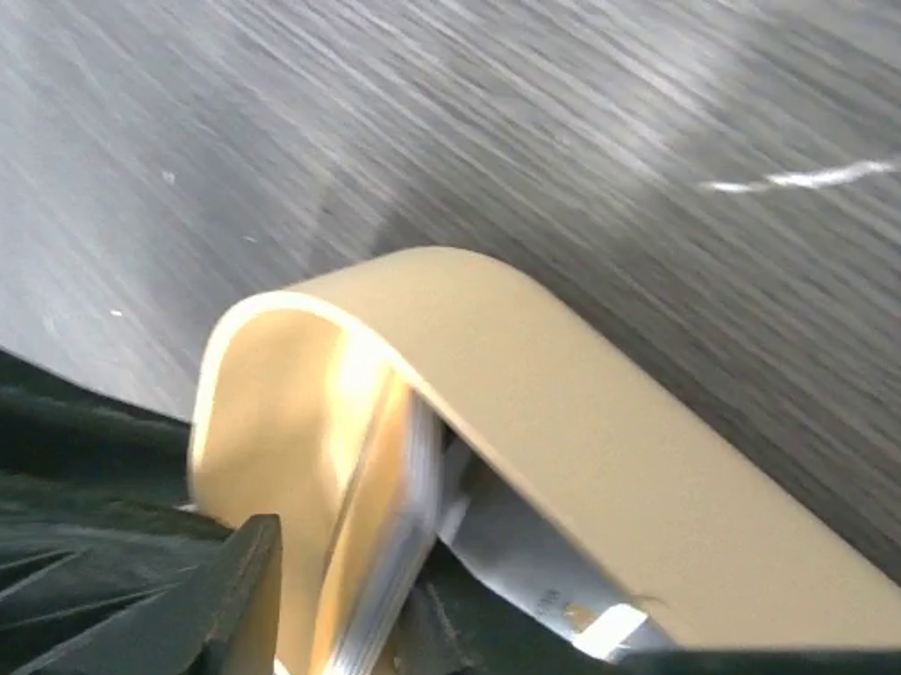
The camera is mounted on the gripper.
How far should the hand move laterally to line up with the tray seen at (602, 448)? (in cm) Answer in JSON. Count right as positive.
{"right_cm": 3.8}
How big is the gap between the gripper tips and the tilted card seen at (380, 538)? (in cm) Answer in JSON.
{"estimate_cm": 3.0}
